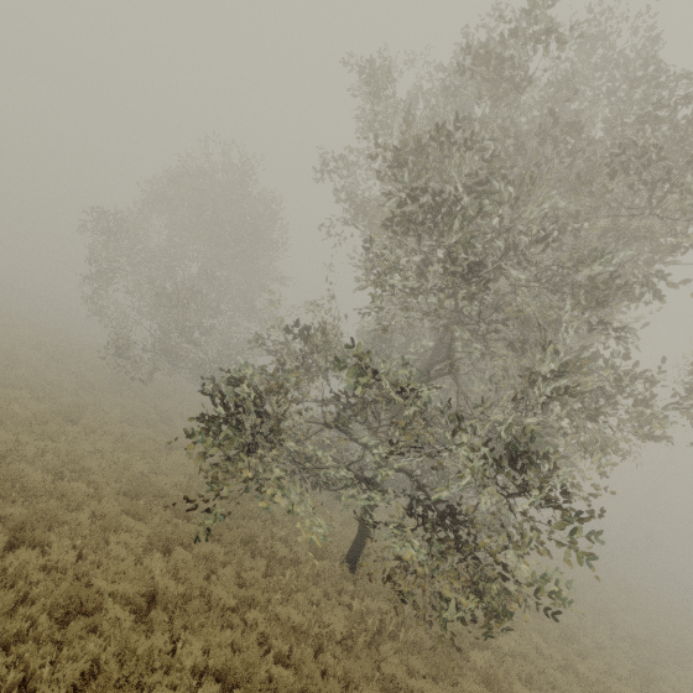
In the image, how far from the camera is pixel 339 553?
11.9 m

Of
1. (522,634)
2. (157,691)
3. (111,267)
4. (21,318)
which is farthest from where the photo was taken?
(21,318)

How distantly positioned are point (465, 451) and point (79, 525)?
8216mm

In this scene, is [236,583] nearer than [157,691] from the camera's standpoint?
No

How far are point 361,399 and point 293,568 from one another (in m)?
4.60

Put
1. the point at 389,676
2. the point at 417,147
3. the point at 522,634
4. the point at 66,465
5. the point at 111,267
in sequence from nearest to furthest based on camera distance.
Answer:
the point at 417,147 → the point at 389,676 → the point at 66,465 → the point at 522,634 → the point at 111,267

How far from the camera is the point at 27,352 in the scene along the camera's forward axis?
20.8m

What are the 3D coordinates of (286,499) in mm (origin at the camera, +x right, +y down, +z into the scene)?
(-1215, 3087, 7806)

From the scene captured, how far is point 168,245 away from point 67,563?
24.8 metres

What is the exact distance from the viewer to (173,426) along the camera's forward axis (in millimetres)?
18242

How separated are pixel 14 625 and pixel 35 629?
37cm

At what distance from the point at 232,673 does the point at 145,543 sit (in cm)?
352

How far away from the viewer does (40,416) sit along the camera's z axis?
12.6m

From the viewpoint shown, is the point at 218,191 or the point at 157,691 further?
the point at 218,191

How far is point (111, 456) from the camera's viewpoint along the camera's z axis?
1239 cm

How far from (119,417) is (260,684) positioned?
13852 millimetres

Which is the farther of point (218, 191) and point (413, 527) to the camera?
point (218, 191)

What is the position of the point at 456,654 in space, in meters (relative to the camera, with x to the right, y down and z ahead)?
(2.58, 7.27, 9.08)

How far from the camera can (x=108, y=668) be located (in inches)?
192

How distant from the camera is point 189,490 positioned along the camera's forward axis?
1256cm

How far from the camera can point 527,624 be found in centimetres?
1313

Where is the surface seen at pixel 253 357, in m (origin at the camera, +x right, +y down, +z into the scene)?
(-7.46, 0.90, 31.28)

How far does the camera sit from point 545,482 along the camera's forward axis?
227 inches
